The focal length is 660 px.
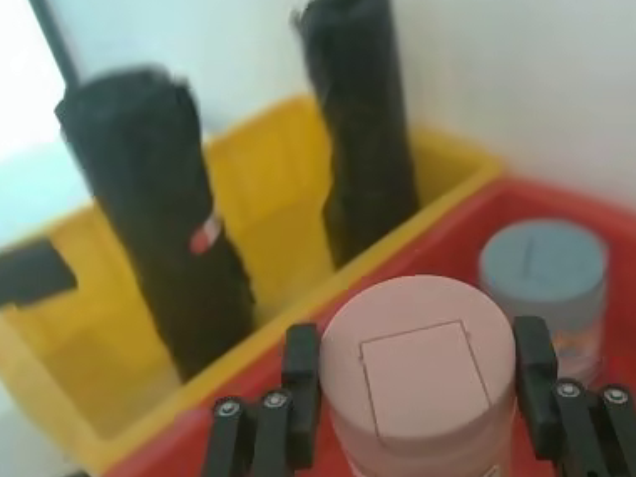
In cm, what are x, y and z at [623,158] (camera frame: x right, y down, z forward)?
(14.5, -3.8, 29.7)

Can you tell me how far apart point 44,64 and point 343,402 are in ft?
2.556

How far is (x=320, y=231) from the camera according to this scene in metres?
0.438

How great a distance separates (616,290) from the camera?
0.972ft

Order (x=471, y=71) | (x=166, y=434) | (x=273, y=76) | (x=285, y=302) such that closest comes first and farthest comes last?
(x=166, y=434) < (x=471, y=71) < (x=285, y=302) < (x=273, y=76)

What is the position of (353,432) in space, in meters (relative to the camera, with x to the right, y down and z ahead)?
(0.008, 0.044, 0.151)

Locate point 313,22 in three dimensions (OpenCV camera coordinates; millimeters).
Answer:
(-2, -99, 299)

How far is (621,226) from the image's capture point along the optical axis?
281mm

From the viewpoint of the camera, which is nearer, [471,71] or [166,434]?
[166,434]

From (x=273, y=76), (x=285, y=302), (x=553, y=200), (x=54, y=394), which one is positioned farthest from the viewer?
(x=273, y=76)

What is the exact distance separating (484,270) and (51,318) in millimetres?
255

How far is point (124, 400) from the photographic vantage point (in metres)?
0.358

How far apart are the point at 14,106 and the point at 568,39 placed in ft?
2.328

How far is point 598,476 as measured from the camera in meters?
0.124

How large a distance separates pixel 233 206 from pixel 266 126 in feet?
0.191

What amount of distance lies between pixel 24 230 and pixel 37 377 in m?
0.259

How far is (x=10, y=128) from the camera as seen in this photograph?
818mm

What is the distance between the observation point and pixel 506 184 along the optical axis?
32.7cm

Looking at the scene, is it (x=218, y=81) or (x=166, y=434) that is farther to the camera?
(x=218, y=81)

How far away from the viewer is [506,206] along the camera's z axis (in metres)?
0.326

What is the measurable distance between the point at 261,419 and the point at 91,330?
0.287 m

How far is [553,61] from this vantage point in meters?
0.301

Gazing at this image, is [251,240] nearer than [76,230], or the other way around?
[76,230]
